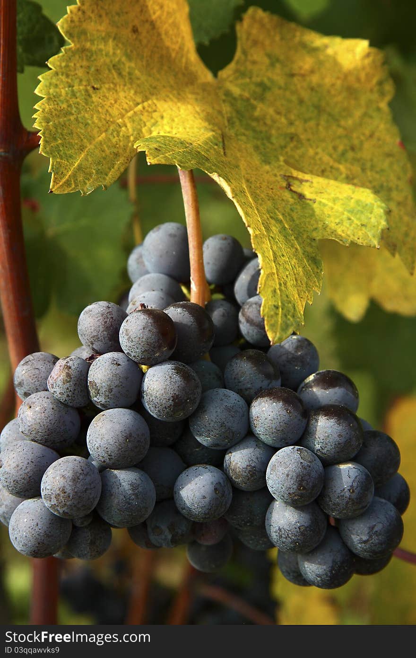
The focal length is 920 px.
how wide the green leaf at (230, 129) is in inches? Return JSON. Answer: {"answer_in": 4}
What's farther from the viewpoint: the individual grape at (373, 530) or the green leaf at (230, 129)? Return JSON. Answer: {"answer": "green leaf"}
